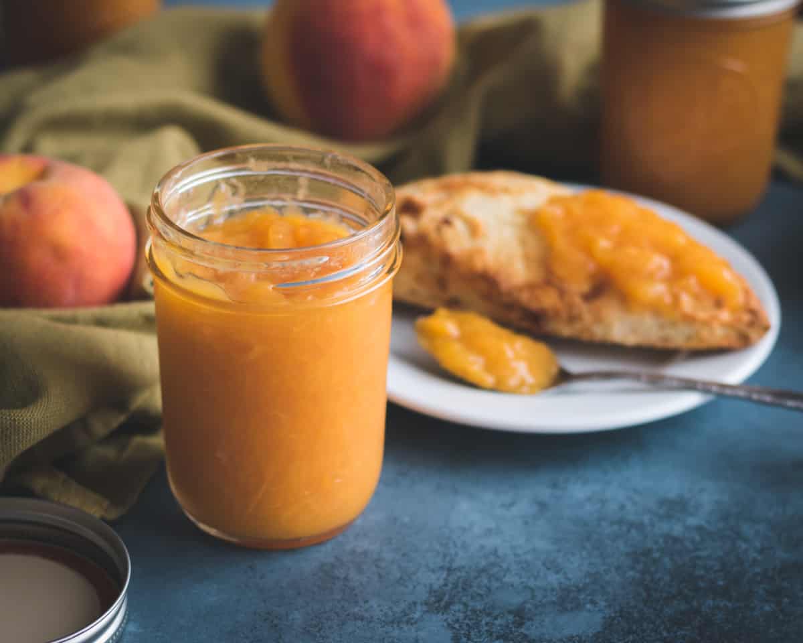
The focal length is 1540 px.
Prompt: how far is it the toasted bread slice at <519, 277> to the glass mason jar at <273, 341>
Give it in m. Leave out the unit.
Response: 0.13

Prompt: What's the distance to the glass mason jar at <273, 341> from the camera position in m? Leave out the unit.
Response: 0.40

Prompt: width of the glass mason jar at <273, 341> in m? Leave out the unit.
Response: 0.06

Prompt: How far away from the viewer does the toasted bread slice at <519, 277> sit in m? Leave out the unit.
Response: 0.51

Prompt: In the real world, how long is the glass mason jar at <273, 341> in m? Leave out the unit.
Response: 0.11

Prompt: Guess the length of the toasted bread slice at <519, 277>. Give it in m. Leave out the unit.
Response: 0.12

